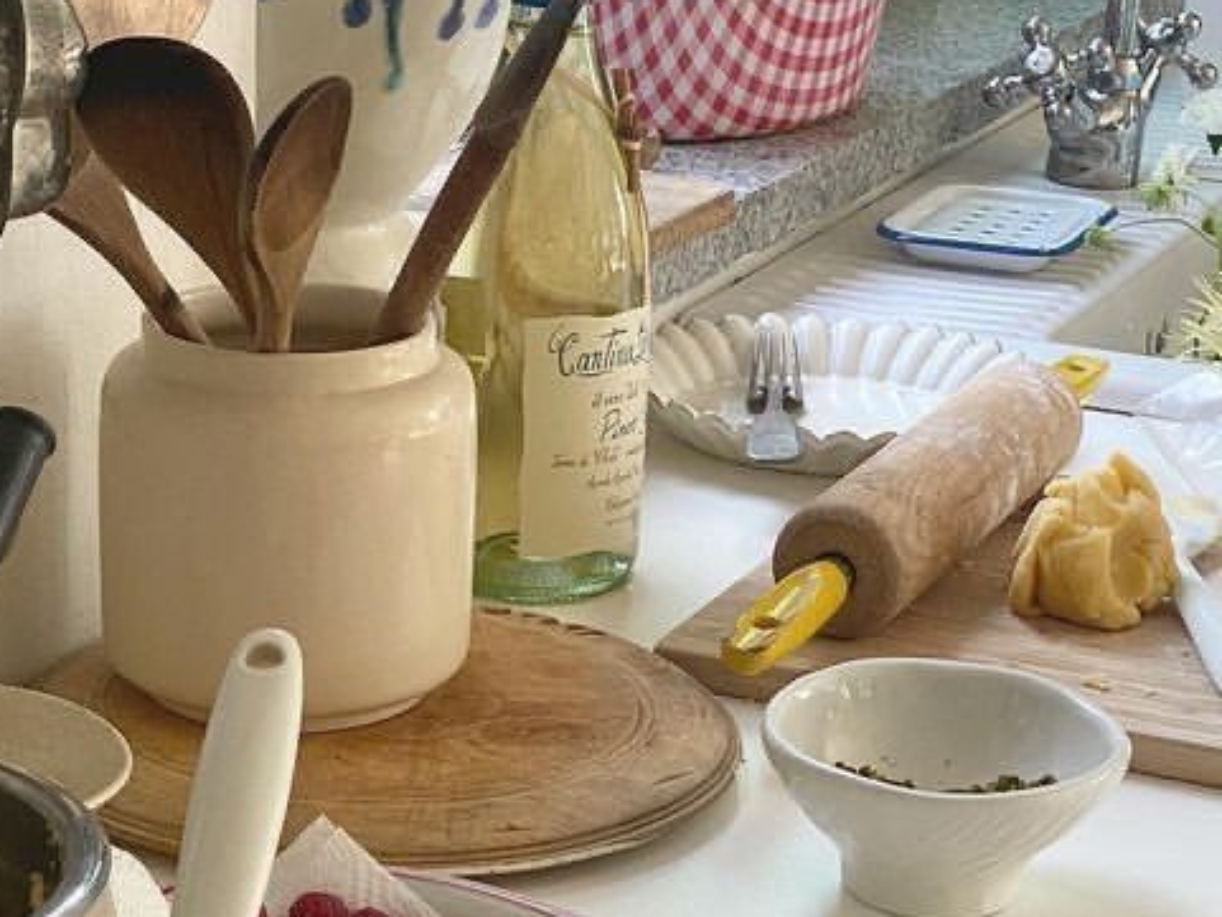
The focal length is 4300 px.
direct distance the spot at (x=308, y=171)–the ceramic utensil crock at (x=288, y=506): 14 cm
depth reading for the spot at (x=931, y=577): 184 cm
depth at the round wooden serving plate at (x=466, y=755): 166 cm
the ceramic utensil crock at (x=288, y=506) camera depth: 162 cm
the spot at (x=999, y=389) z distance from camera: 199 cm
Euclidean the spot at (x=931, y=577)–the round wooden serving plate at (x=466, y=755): 28 cm
